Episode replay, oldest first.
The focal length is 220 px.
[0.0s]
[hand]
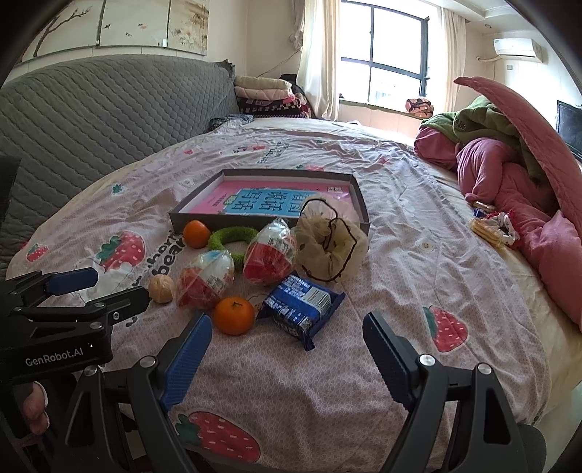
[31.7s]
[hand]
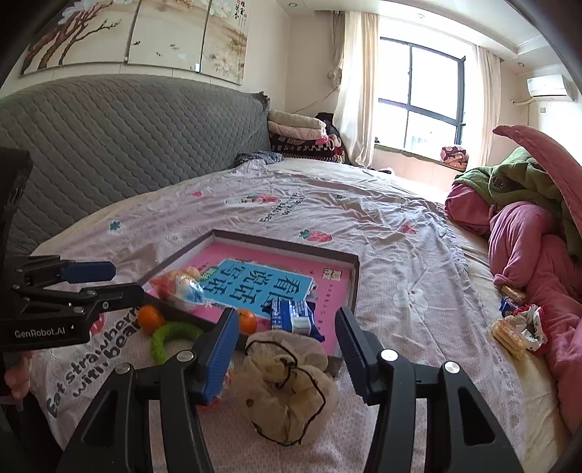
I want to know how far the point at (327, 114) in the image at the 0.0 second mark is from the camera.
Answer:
Close to 228.1 cm.
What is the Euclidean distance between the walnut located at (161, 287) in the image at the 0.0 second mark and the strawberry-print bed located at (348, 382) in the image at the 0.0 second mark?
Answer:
Just about 20.8 cm.
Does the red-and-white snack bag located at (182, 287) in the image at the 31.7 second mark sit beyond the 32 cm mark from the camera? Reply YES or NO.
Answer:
NO
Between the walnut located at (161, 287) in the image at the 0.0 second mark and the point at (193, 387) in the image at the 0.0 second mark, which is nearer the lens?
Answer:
Looks like the point at (193, 387) in the image at the 0.0 second mark.
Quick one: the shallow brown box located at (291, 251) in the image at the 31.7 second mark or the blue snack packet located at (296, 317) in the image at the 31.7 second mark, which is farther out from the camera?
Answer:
It would be the shallow brown box.
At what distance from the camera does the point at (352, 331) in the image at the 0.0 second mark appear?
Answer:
The depth is 19.6 cm.
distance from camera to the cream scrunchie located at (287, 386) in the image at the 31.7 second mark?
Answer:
17.6 cm.
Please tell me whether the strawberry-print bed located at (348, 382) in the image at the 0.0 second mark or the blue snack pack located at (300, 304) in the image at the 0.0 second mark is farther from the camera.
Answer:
The blue snack pack, it's more distant.
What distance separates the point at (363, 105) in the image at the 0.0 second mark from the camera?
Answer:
I'd say 230.3 cm.
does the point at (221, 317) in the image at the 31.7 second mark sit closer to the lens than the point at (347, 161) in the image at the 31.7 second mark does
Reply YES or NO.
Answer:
YES
